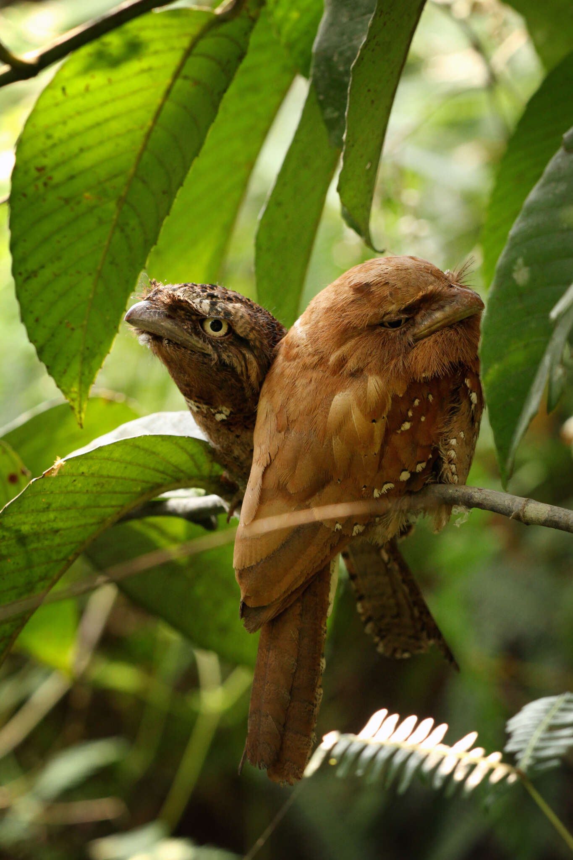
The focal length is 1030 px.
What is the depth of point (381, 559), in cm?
45.4
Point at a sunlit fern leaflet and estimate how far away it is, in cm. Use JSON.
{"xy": [410, 755], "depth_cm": 42.9}
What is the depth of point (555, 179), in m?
0.331
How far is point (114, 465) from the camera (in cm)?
39.0
